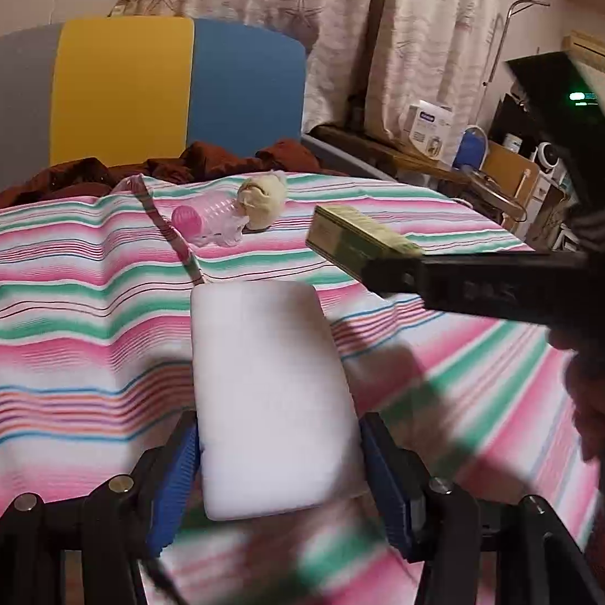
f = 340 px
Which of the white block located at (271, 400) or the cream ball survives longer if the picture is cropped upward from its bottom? The cream ball.
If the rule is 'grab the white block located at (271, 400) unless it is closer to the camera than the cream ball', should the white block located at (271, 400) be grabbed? No.
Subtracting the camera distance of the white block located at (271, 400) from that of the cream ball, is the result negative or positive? Positive.
